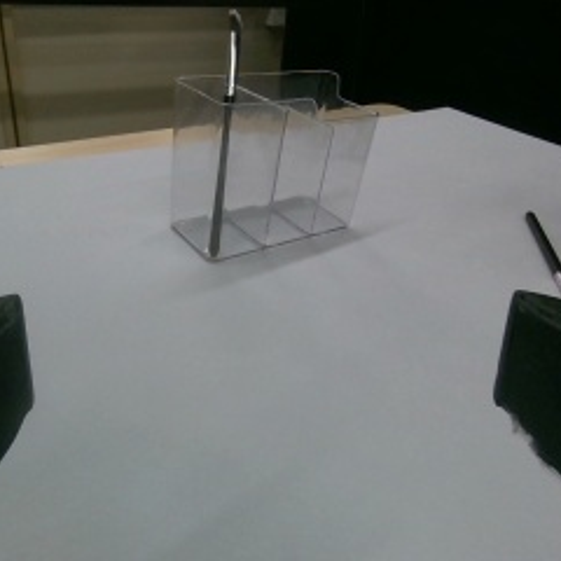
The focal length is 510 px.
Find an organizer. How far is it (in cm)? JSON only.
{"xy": [293, 148], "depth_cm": 30.7}
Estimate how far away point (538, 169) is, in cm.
52.7
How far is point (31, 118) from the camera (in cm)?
147.1
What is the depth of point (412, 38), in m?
1.304
